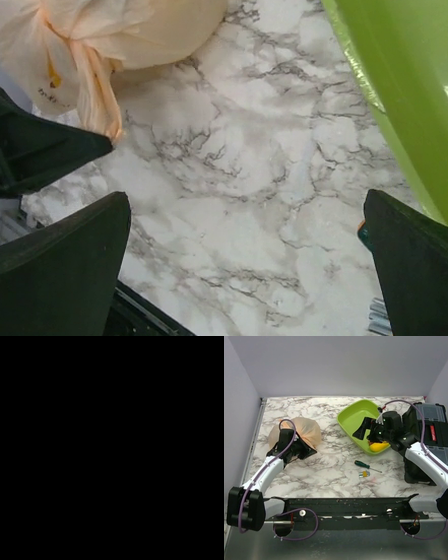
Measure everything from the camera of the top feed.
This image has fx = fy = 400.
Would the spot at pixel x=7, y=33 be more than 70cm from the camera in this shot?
No
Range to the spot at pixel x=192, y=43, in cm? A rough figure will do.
40cm
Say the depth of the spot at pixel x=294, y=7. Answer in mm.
358mm
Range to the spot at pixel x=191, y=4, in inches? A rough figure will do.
14in
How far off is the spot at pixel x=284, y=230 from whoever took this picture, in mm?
378mm
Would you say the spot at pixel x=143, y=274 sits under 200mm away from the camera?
No
